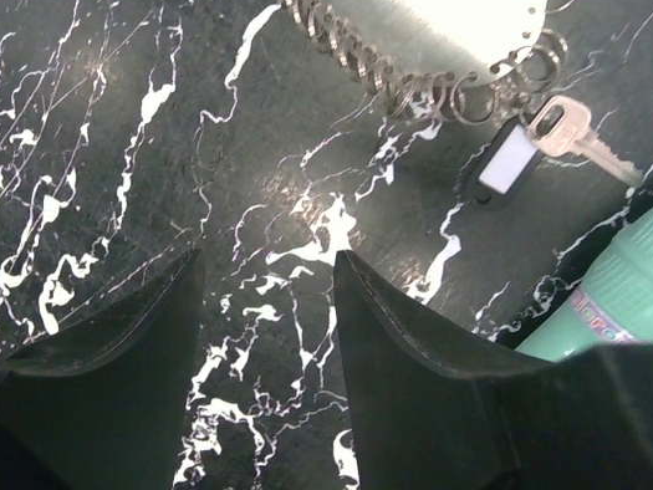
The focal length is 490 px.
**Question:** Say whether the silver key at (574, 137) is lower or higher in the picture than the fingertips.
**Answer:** In the picture, the silver key at (574, 137) appears higher than the fingertips.

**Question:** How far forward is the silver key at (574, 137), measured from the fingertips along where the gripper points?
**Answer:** That'd be 0.075m.

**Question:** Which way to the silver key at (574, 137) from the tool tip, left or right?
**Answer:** I'm going with right.

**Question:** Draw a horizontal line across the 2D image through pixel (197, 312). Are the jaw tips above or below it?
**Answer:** The jaw tips appear above pixel (197, 312) in the 2D image.

